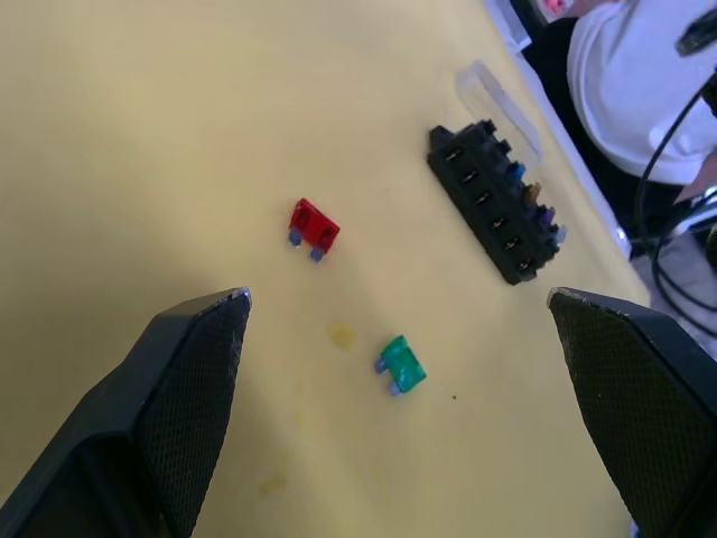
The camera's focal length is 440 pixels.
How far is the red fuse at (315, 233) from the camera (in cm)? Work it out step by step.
Physical span ≈ 1.7 cm
Opposite edges: (291, 215), (332, 245)
Span in the image = √((332 − 291)² + (245 − 215)²) = 51 px
Distance = focal length × physical span ÷ span in the image = 440 × 1.7 ÷ 51 = 14.7 cm
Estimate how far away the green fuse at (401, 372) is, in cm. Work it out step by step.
Physical span ≈ 1.7 cm
Opposite edges: (385, 346), (412, 389)
Span in the image = √((412 − 385)² + (389 − 346)²) = 51 px
Distance = focal length × physical span ÷ span in the image = 440 × 1.7 ÷ 51 = 14.7 cm
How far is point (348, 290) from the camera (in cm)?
15.6
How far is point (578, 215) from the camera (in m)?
0.424
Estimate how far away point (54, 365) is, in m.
0.087
